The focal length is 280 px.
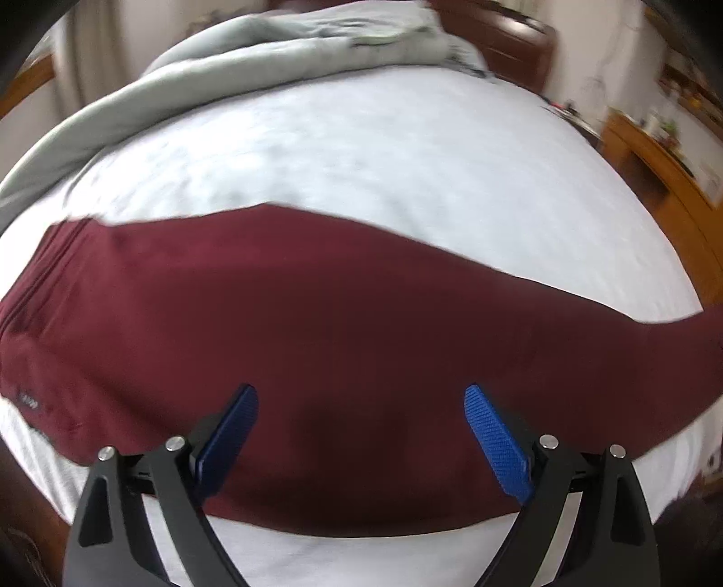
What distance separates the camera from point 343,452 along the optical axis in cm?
13.6

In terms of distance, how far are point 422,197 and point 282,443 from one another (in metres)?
0.267

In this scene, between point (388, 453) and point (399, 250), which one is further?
point (399, 250)

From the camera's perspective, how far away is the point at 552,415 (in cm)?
15.6

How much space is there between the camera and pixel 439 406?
0.154 metres

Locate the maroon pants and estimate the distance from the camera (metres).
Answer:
(344, 343), 0.167 metres

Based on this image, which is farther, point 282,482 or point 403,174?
point 403,174

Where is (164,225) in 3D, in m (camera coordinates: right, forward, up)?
(-0.185, 0.205, 0.078)

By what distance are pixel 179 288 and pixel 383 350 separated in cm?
15.2

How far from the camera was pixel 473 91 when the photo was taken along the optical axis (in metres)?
0.708

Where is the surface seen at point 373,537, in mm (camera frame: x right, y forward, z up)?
(7, 118, -129)

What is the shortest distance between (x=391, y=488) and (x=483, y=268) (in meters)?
0.187

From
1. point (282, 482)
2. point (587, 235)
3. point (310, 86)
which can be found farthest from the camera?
point (310, 86)

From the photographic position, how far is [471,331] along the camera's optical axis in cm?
18.2

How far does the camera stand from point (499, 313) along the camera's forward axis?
19.3cm

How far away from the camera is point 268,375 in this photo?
15.1 cm

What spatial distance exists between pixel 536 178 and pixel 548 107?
1.232 metres

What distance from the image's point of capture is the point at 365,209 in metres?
0.255

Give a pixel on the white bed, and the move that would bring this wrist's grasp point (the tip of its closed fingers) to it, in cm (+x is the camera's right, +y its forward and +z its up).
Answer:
[344, 149], offset (-2.2, 20.0, 24.9)

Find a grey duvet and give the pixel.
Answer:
(253, 59)
